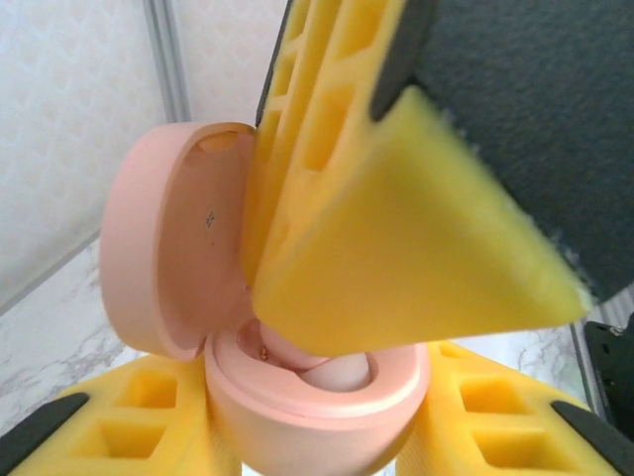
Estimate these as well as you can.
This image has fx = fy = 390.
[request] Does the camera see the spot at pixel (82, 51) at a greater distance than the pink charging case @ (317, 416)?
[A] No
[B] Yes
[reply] [B] Yes
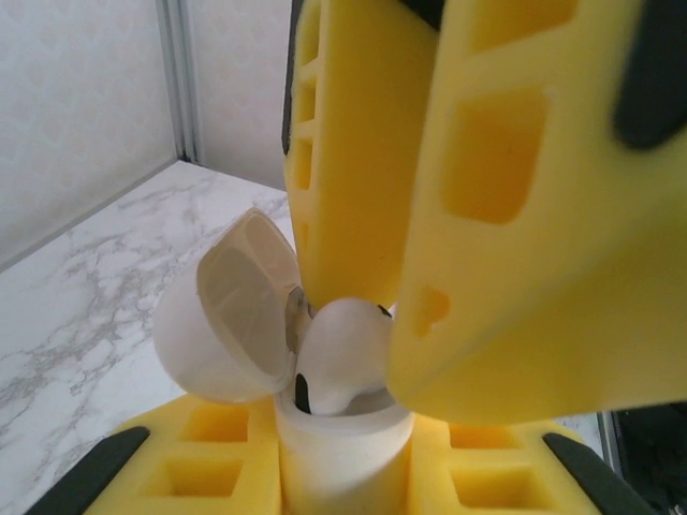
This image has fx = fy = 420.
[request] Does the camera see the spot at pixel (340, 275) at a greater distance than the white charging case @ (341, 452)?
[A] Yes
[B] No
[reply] [A] Yes
